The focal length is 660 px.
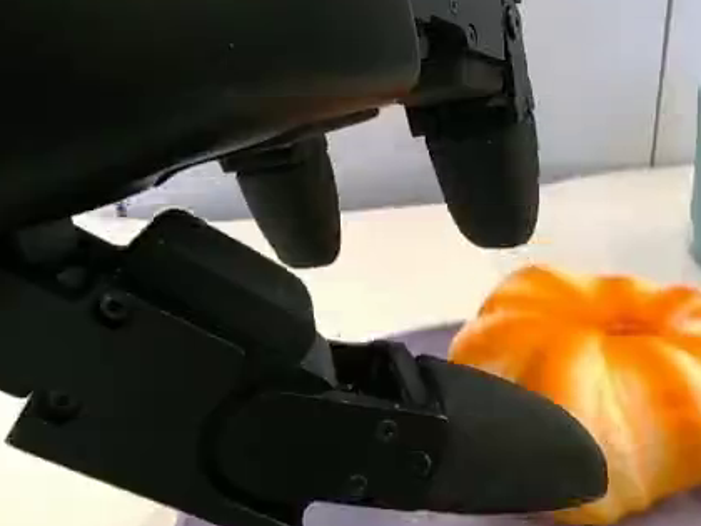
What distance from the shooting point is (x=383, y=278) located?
38.9 centimetres

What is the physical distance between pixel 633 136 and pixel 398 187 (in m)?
0.181

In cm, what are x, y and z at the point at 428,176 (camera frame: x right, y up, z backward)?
(5.9, 6.6, -49.7)

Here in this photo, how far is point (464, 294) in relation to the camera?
1.195 ft

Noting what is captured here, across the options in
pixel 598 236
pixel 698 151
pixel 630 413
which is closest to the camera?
pixel 630 413

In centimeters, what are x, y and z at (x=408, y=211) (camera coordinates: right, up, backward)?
(4.1, 3.7, -46.6)

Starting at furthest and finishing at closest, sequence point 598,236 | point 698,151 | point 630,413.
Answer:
point 598,236 → point 698,151 → point 630,413

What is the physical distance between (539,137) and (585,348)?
31.3 centimetres

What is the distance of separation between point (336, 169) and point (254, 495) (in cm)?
41.6

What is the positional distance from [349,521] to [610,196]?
318 millimetres

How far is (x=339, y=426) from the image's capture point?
0.098 metres

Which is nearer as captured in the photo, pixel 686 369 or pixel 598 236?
pixel 686 369

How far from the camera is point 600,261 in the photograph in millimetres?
373

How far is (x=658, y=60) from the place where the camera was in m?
0.436

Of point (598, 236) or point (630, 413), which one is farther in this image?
point (598, 236)

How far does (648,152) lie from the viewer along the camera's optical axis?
1.571ft

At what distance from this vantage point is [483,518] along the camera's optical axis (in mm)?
219

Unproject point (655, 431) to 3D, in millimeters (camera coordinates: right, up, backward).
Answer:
(90, -50, -186)

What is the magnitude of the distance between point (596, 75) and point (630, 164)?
81 millimetres

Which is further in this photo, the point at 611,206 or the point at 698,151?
the point at 611,206

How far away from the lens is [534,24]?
42.9 centimetres

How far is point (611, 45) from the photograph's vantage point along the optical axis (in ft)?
1.421

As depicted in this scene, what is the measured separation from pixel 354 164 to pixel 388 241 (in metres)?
0.092
